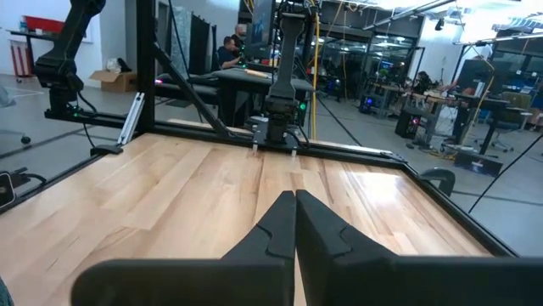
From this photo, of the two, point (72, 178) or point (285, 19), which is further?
point (285, 19)

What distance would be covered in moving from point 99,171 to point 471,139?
5338mm

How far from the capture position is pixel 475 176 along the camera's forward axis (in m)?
3.59

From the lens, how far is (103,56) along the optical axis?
5.16 meters

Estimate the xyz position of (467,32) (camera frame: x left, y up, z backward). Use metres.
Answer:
(-3.632, 2.240, -4.981)

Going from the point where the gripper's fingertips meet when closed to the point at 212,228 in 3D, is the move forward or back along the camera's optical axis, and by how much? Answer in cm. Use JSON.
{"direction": "forward", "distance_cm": 29.1}

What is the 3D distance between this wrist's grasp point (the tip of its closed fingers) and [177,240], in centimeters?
30.2

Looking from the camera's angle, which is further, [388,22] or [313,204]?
[388,22]

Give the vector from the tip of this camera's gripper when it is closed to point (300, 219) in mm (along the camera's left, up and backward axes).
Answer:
(1, -2, 24)

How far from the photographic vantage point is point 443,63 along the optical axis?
5.23 meters

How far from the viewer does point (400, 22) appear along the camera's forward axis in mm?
5445

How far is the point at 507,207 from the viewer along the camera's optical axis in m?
2.82

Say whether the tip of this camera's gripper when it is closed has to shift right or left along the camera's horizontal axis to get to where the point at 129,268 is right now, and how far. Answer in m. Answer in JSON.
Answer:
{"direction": "left", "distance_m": 0.028}

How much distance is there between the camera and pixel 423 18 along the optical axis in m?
5.30

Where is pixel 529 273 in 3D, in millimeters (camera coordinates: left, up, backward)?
(-33, -15, -35)

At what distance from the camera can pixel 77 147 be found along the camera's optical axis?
2.60 m

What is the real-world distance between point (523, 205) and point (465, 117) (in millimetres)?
1809

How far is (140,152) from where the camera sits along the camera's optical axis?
620 millimetres

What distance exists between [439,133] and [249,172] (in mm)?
5239

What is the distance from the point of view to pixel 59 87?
72.7 cm

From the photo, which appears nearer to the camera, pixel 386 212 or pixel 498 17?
pixel 386 212

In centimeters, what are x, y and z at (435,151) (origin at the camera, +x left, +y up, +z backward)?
(-265.0, 5.2, -433.9)

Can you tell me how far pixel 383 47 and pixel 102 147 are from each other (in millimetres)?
6109

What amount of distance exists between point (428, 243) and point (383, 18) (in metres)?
6.20

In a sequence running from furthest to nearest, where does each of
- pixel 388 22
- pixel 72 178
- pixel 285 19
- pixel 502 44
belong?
pixel 388 22 → pixel 502 44 → pixel 285 19 → pixel 72 178

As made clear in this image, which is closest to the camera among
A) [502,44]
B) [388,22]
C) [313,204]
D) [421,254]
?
[313,204]

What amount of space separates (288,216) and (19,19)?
6380 millimetres
